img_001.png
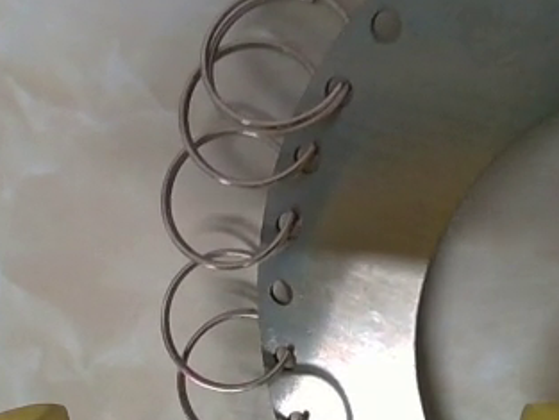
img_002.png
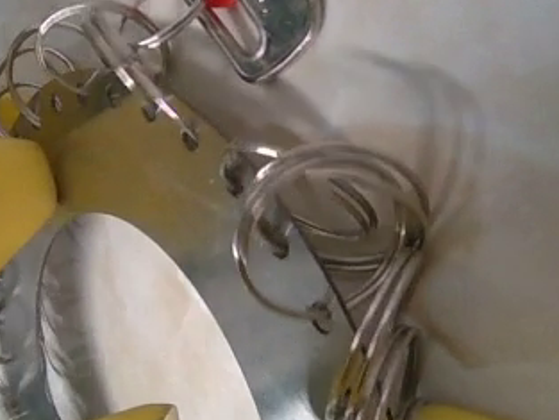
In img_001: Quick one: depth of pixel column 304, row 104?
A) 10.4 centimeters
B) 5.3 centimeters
A

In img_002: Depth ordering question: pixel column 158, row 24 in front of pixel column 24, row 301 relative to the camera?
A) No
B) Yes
B

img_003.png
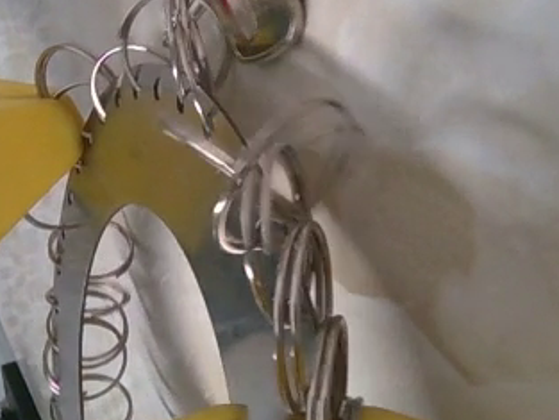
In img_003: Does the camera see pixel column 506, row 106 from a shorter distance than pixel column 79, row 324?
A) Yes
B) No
A

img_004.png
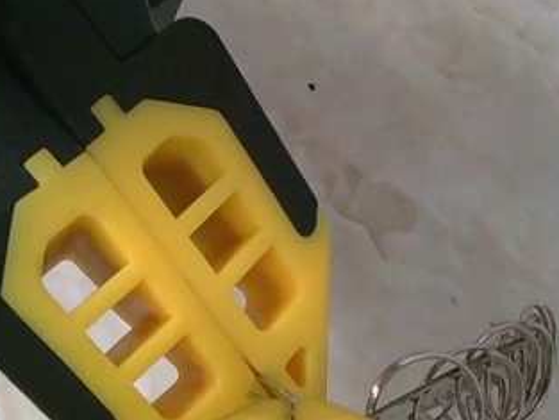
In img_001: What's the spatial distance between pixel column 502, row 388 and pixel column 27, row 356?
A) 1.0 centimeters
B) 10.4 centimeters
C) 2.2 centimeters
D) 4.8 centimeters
B

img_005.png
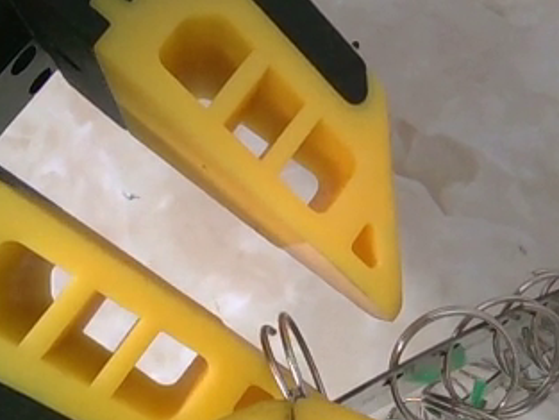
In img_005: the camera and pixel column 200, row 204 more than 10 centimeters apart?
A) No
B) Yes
B

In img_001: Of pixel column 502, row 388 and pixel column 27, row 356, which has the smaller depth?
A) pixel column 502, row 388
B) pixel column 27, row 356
A

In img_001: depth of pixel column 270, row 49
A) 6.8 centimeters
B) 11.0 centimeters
B

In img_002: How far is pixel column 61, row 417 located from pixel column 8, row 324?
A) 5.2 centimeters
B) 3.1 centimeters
B

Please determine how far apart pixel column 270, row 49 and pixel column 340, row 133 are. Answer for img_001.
1.9 centimeters

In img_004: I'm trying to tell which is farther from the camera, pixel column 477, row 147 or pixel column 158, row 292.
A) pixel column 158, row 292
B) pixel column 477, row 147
B

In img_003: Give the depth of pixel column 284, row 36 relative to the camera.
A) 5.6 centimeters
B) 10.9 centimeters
B

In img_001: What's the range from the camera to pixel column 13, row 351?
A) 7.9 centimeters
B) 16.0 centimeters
B

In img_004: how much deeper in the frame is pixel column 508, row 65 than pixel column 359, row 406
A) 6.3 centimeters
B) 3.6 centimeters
A

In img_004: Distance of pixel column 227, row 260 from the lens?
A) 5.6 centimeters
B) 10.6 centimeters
B

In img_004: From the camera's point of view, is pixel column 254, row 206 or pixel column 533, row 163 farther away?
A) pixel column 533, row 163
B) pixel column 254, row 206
A

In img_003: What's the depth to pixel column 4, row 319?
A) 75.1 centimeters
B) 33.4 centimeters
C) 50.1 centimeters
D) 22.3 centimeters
C

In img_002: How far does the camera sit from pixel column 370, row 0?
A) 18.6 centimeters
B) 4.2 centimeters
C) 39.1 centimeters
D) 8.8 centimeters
D

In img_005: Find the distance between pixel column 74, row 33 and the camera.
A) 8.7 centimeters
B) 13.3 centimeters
A

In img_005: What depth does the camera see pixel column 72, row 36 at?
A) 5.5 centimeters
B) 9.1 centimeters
B

